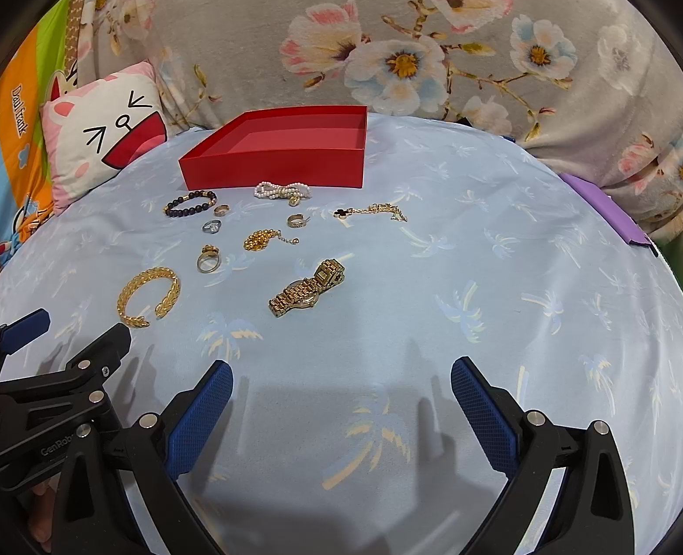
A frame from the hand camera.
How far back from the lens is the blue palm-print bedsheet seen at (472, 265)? 20.6 cm
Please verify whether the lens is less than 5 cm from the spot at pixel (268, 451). no
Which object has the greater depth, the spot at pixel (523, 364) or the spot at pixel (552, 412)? the spot at pixel (523, 364)
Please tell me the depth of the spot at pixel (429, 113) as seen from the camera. 51.3 cm
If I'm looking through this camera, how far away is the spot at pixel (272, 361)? 14.4 cm
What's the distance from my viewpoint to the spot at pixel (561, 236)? 24.1 cm
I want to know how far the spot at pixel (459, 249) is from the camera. 22.2 cm
